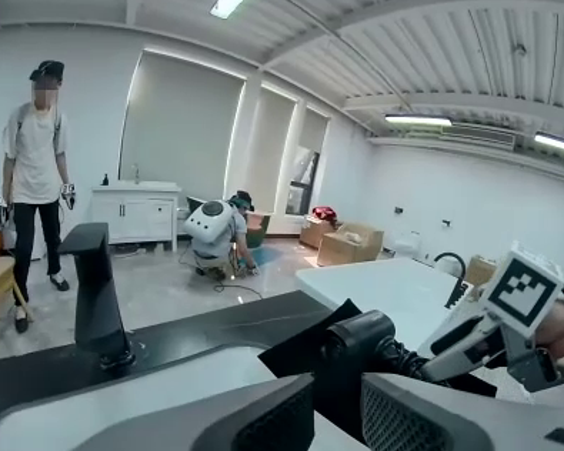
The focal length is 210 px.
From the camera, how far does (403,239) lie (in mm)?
4054

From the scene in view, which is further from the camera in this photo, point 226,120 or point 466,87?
point 226,120

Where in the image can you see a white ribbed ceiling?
(484, 53)

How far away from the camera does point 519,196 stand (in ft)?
7.929

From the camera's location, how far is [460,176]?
334.7 cm

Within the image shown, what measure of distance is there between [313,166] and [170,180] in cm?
276.8

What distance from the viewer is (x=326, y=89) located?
3.803 metres

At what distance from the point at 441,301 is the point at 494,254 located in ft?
10.977

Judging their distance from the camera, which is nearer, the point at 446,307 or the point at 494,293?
the point at 494,293

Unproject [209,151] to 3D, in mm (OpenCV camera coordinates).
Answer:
(-1116, -1121, 3352)

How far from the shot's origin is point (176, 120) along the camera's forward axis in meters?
2.962

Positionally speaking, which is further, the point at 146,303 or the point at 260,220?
the point at 260,220

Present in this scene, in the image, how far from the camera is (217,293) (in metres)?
1.982

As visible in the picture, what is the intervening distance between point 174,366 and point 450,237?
4.699 metres

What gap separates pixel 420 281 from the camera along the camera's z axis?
1301 mm

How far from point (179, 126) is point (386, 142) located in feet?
13.319

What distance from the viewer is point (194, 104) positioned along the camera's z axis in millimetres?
3039

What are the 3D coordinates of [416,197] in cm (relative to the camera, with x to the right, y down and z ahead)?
(283.9, -71.5, 411.4)
